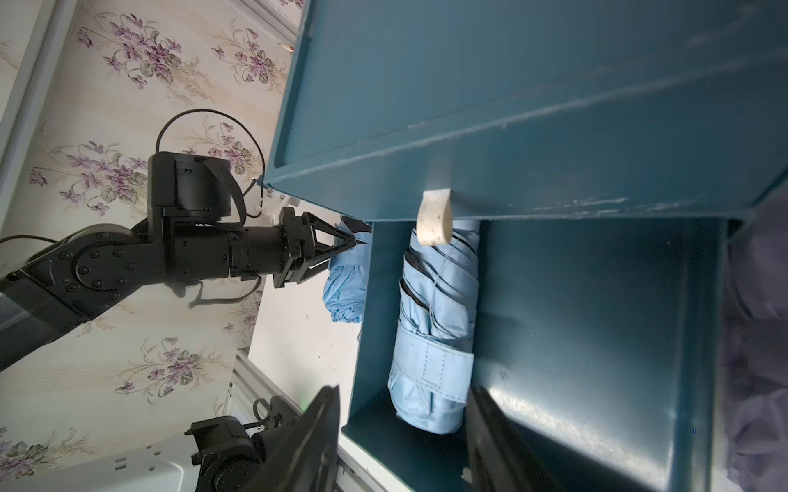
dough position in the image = not in the image
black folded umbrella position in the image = no black folded umbrella in this image
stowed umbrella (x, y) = (435, 323)
